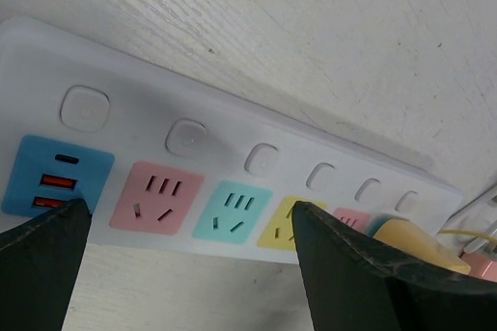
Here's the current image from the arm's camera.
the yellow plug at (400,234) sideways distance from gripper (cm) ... right 12.8
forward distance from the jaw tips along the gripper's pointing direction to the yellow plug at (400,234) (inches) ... 1.4
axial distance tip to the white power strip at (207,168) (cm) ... 2.4
